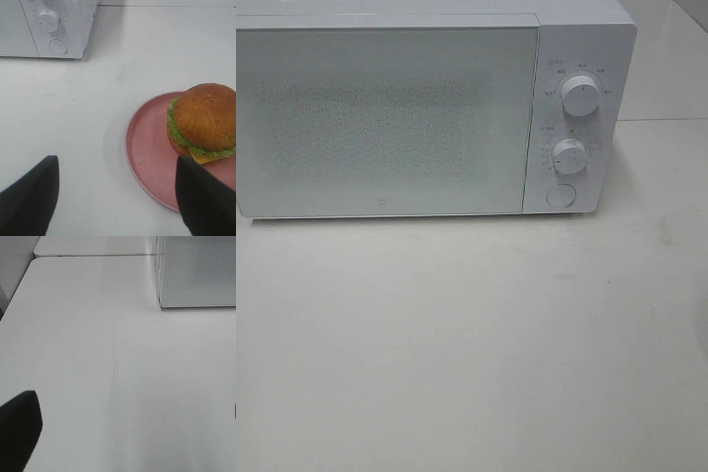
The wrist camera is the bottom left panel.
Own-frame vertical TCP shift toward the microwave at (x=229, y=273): up
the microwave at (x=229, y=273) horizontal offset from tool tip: right 17.6cm
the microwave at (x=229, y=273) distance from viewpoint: 46.6cm
